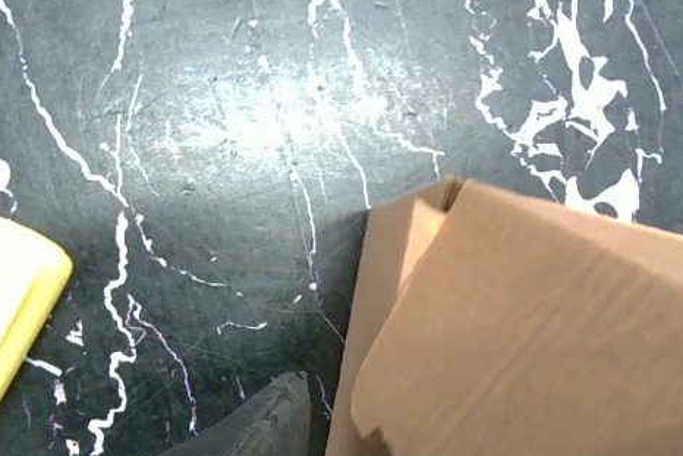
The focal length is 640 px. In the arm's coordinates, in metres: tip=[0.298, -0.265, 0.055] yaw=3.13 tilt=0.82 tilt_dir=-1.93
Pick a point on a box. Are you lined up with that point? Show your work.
Box: pixel (585, 421)
Going straight down, the gripper lands at: (356, 364)
Gap right in the picture ~ -0.002 m
Gap up in the picture ~ 0.014 m, after correcting for the viewing angle (in raw pixels, the point is below the landing spot)
Picture right, in the arm's axes = (cos(yaw), sin(yaw)) = (cos(3.13), sin(3.13)) = (-1.000, 0.012)
Picture up, in the arm's axes = (-sin(yaw), cos(yaw)) = (-0.012, -1.000)
Move = gap right * picture right + gap up * picture up = -0.002 * (-1.000, 0.012) + 0.014 * (-0.012, -1.000) = (0.002, -0.014) m
Goal = tip + move = (0.298, -0.265) + (0.002, -0.014) = (0.300, -0.279) m
Distance to move = sqrt(0.002**2 + (-0.014)**2) = 0.014 m
Lined up (within 0.02 m)? 0.014 < 0.02, so yes
